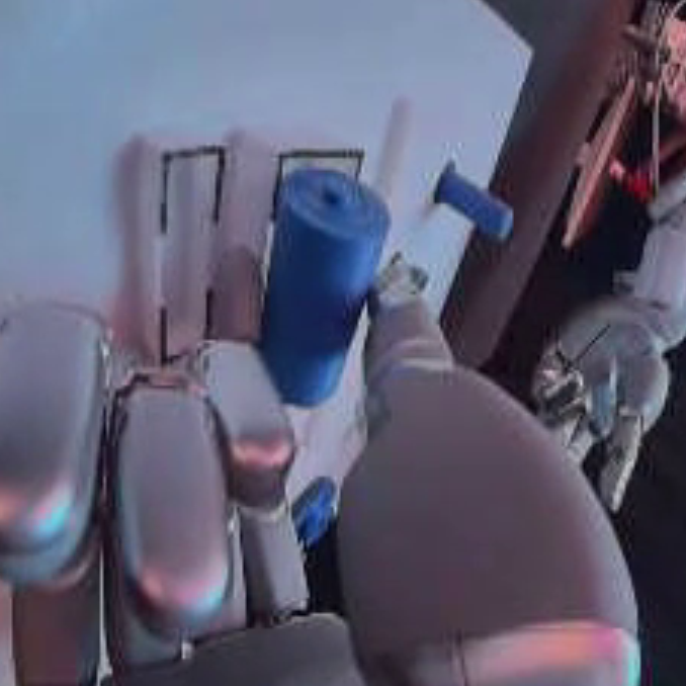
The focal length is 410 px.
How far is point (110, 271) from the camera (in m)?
0.106
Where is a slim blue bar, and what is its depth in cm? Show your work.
Pixel: (487, 217)
Opposite edges: (440, 179), (509, 230)
Size in pixels = sqrt((509 - 440)^2 + (230 - 179)^2) = 86 px
True size: about 4.3 cm
Distance from the camera = focal length * true size / size in pixels = 410 * 4.3 / 86 = 20.5 cm
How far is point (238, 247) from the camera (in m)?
0.121
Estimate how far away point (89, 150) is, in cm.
8.5
